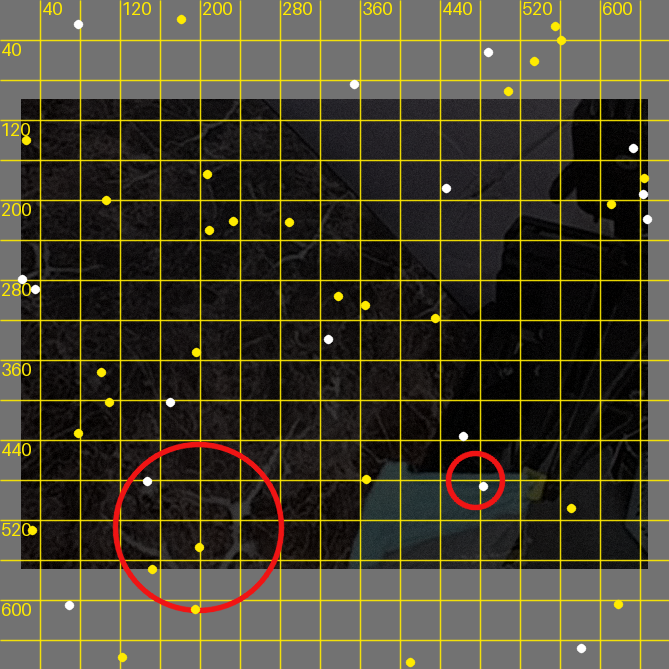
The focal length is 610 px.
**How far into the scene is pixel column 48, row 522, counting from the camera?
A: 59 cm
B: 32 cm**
B

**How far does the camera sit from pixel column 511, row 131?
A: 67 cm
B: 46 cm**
A

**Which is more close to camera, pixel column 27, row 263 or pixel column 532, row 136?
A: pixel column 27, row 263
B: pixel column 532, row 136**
A

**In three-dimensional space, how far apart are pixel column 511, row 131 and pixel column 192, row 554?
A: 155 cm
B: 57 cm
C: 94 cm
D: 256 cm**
B

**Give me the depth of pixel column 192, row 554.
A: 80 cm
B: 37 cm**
B

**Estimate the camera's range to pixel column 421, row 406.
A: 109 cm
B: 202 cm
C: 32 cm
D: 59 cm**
D

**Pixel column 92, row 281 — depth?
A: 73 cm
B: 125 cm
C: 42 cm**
C

